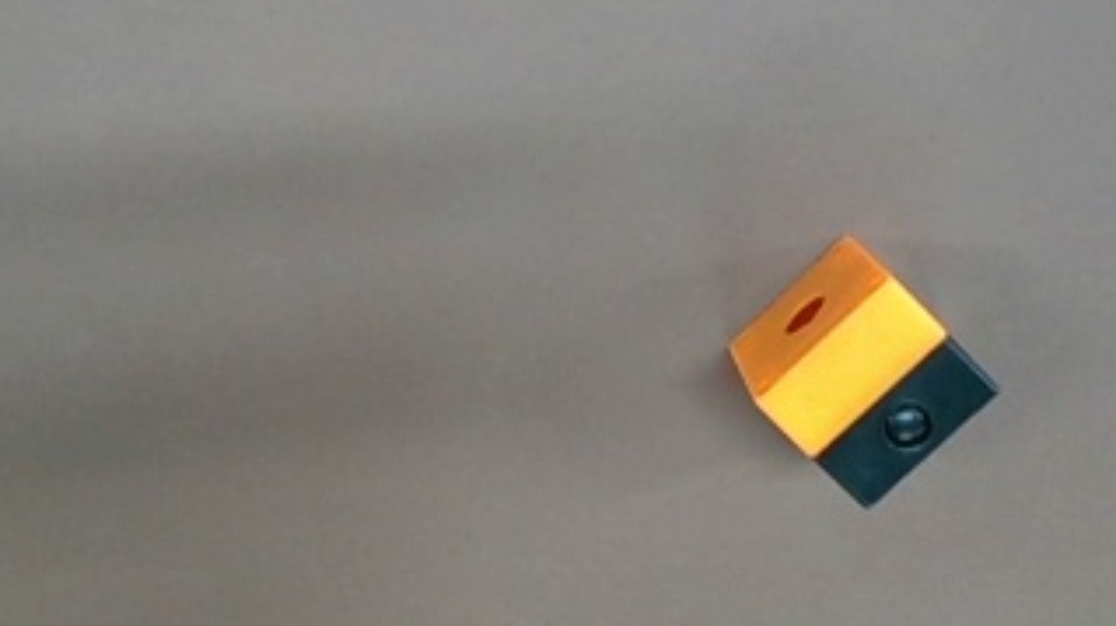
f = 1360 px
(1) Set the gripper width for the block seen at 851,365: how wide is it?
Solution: approximately 9.1 centimeters
